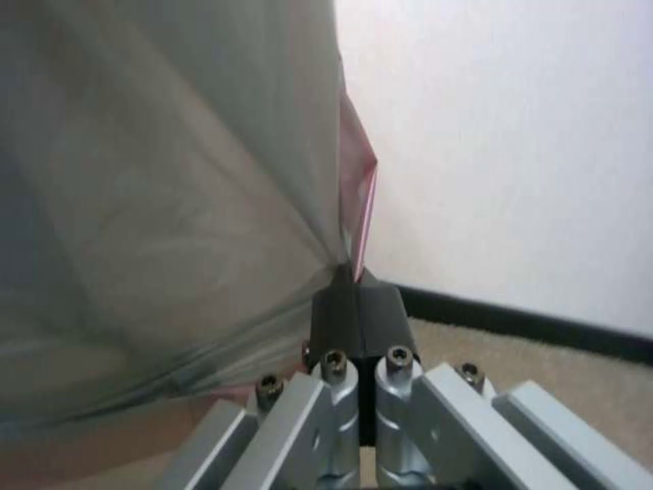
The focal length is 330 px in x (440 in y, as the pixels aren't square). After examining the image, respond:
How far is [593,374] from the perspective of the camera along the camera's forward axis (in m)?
0.67

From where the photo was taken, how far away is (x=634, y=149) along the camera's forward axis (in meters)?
0.55

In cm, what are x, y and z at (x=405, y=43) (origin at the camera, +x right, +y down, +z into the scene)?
(12.7, -24.3, 52.7)

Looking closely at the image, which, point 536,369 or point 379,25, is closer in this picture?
point 379,25

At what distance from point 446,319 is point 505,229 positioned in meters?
0.18

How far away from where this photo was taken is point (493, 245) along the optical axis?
2.099ft

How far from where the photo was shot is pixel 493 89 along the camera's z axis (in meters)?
0.54

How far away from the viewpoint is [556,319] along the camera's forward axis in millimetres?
687

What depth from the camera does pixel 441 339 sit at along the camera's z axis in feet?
2.19

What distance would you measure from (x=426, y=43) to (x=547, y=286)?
44.0 cm

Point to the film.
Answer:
[171, 203]

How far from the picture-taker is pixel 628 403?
627 millimetres

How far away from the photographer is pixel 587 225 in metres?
0.61

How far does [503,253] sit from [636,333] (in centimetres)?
32.7

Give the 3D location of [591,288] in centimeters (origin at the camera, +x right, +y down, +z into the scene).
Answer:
(52.9, 6.4, 65.2)

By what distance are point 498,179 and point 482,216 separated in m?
0.06

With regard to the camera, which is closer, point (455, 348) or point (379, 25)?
point (379, 25)
